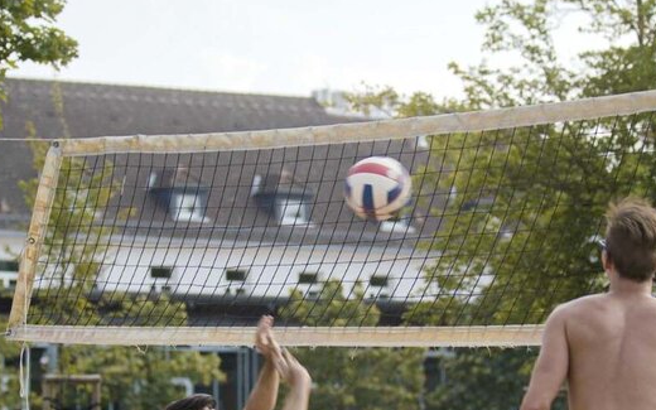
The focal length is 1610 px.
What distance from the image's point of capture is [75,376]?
24.2 metres

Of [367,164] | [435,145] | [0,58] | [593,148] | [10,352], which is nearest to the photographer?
[367,164]

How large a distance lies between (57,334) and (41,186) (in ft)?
3.32

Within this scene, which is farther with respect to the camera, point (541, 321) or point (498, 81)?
point (498, 81)

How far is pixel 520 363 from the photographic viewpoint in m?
43.5

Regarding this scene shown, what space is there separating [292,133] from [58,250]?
44.0 feet

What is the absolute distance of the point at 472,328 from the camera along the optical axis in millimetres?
9972

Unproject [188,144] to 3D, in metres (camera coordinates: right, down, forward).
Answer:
(-0.91, -0.40, 10.63)

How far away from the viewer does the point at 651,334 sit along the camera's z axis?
518 centimetres

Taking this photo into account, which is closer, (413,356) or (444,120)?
(444,120)

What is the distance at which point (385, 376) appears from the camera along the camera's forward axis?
43624 millimetres

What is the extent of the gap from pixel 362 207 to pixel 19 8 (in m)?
5.69

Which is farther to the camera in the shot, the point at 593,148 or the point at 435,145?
the point at 435,145

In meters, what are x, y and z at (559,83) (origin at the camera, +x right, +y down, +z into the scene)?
(3.55, -1.86, 24.78)

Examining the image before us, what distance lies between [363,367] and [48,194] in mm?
33130

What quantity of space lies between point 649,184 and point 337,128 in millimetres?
11467

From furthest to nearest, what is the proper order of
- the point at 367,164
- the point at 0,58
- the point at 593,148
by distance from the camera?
the point at 593,148 > the point at 0,58 > the point at 367,164

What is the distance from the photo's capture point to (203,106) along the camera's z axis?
62835mm

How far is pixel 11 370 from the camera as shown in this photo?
39.9m

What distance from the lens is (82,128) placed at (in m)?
57.7

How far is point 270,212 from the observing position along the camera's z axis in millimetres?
13533

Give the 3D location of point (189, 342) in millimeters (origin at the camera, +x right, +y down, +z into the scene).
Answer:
(-884, 880, 10314)

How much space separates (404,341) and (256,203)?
229 cm
